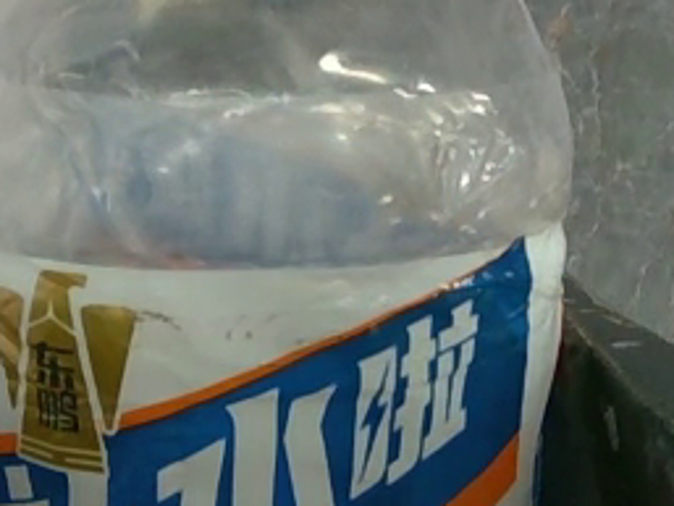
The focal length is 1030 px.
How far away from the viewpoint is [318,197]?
0.274ft

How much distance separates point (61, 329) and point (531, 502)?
50 mm

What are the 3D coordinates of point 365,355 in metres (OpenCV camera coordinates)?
(0.002, 0.008, 0.087)

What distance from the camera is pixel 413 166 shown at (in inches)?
3.38

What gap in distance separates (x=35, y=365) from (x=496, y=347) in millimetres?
40

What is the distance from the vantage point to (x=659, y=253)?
63.1 cm

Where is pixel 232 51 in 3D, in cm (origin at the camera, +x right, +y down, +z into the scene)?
(-0.9, -1.7, 8.4)

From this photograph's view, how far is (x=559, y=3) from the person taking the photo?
74.5cm

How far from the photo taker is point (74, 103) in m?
0.084

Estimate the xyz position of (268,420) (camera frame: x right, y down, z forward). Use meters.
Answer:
(-0.006, 0.014, 0.086)

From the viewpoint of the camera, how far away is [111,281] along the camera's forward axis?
0.083 meters

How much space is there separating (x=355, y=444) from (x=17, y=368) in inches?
1.16

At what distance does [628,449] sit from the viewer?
0.297ft

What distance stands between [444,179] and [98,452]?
0.120 ft

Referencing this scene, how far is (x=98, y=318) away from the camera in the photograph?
0.274ft

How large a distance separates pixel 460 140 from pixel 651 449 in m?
0.029

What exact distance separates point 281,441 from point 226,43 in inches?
1.31

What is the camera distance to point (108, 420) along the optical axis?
0.086m
